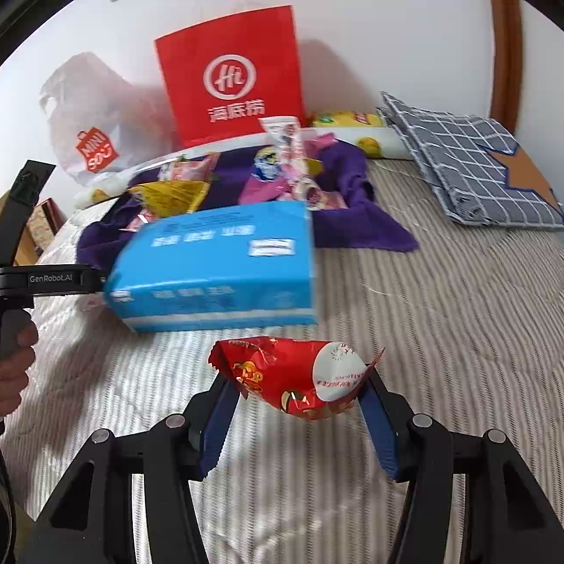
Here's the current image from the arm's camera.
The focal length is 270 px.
Let me know the length of the red snack seen at column 310, row 380.
(A) 12.3 inches
(B) 2.0 inches
(C) 6.8 inches
(D) 3.7 inches
(B)
How far does the red paper bag seen at column 216, row 98 lie from the point of view of this shot?
(A) 13.0 inches
(B) 25.5 inches
(C) 6.7 inches
(D) 49.9 inches
(A)
Which object lies further away from the lens, the blue pack or the red snack seen at column 310, row 380?
(A) the red snack
(B) the blue pack
(B)
